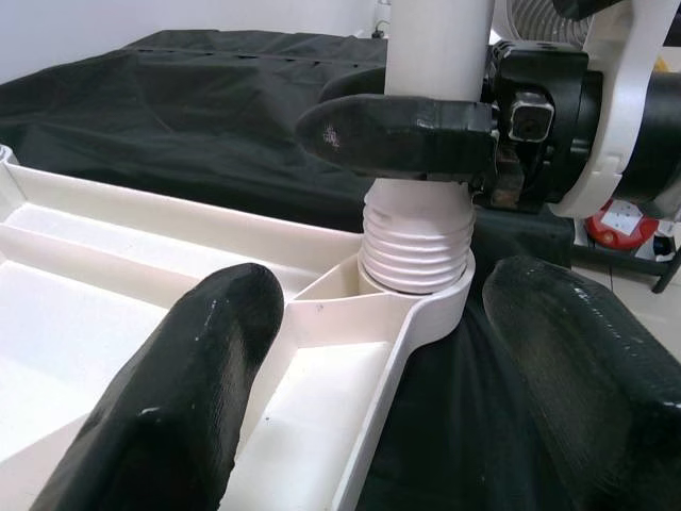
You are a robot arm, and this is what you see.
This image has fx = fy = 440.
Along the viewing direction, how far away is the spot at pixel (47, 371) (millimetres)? Approximately 216 millimetres.
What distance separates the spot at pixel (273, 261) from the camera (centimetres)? Approximately 26.2 centimetres.
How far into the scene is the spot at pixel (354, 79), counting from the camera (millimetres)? Approximately 168 millimetres.
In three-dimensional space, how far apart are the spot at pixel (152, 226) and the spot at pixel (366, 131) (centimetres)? Approximately 20.5 centimetres.
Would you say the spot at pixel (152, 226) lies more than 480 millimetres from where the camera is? No.
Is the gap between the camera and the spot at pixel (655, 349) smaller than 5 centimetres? No.
